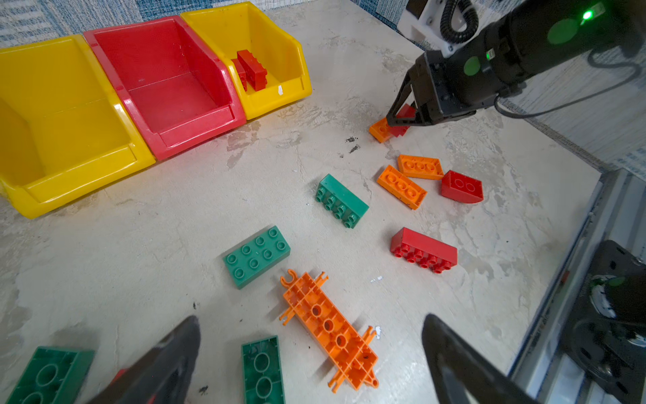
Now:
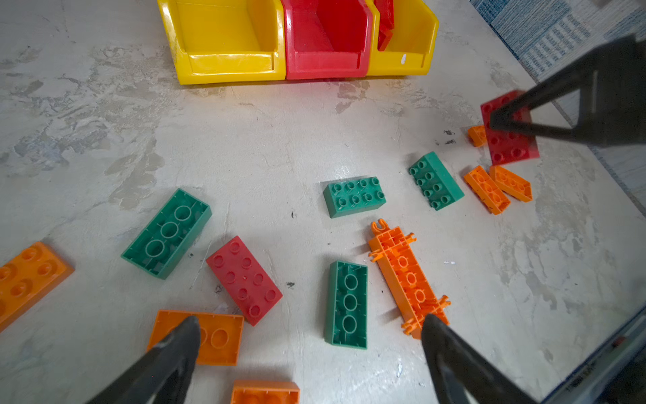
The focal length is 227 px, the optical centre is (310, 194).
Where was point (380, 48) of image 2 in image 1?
[256, 88]
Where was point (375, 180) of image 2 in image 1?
[273, 231]
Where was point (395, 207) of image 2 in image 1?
[309, 244]
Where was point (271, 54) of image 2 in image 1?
[127, 146]
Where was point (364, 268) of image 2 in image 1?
[274, 338]
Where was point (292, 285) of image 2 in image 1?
[205, 389]
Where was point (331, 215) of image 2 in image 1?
[238, 287]
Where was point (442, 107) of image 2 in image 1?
[341, 116]
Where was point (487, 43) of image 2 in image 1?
[374, 33]
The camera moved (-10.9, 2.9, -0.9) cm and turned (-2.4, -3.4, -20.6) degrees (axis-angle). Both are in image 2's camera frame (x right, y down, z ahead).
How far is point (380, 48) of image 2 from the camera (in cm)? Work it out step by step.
Match in image 1: (256, 88)
Lens distortion: small, but non-square pixels can throw off triangulation
Estimated depth ≈ 36.1 cm
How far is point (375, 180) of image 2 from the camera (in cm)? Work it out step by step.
Match in image 1: (273, 231)
Lens distortion: small
With the camera's turn undone = (273, 231) rotated by (2.4, 3.4, 20.6) degrees = (278, 208)
Disparity in x = 278 - 375 = -97 px
Pixels from centre = 278 - 310 = -32 px
Depth = (focal length * move right - pixels from centre * move ahead) / disparity = (227 * (-10.9) - (-32) * (-0.9)) / (-97) = (-2474.3 - 28.8) / (-97) = -2503.1 / (-97) = 25.8 cm
